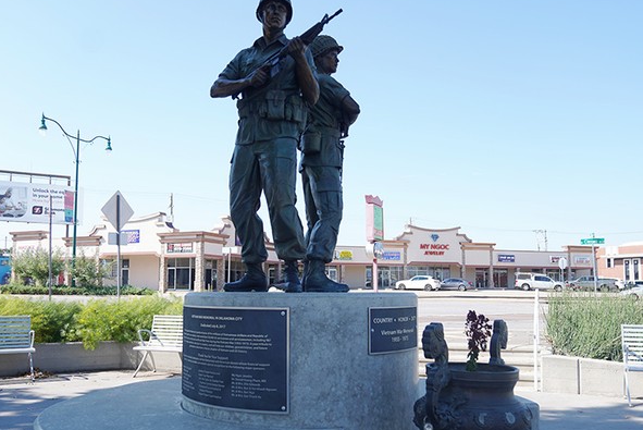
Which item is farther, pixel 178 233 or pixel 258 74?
pixel 178 233

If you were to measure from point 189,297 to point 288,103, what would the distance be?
1571 mm

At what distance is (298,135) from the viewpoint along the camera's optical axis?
14.3 ft

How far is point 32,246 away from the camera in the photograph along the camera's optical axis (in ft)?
161

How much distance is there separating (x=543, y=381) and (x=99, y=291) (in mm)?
32152

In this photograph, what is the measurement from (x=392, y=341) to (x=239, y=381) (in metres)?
1.01

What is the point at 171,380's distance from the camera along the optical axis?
5.38 m

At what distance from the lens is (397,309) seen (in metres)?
3.84

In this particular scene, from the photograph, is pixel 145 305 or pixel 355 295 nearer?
pixel 355 295

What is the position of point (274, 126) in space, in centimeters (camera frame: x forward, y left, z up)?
(419, 34, 64)

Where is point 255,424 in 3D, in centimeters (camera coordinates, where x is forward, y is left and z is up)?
(346, 41, -128)

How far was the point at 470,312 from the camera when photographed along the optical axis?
3333mm

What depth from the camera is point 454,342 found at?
1125 cm

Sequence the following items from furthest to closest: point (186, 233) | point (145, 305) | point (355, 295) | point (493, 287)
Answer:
point (493, 287)
point (186, 233)
point (145, 305)
point (355, 295)

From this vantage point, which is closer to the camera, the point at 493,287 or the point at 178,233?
the point at 178,233

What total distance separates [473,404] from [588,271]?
231 feet

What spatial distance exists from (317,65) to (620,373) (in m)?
5.95

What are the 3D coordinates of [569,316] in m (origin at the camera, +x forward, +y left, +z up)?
(9.35, -3.94, -1.62)

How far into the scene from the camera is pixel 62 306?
9.72m

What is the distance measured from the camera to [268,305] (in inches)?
138

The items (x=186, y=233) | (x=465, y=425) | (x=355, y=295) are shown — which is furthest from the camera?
(x=186, y=233)

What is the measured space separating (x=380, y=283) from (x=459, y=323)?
41381mm

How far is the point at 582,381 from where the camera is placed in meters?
8.12
